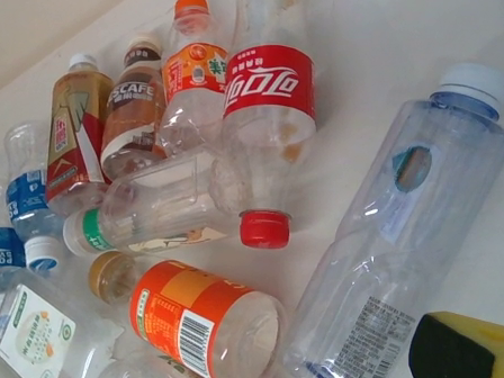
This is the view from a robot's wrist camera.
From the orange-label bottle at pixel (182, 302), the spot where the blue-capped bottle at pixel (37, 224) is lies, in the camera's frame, 138 mm to the left, 28 mm up and 152 mm forward.
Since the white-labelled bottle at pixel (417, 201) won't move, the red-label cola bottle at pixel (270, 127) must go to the right in the image to meet it.
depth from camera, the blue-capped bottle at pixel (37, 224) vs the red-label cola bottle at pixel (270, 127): farther
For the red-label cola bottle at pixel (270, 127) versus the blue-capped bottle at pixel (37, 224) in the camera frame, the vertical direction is up.
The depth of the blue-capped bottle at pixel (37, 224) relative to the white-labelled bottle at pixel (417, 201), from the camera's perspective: farther.
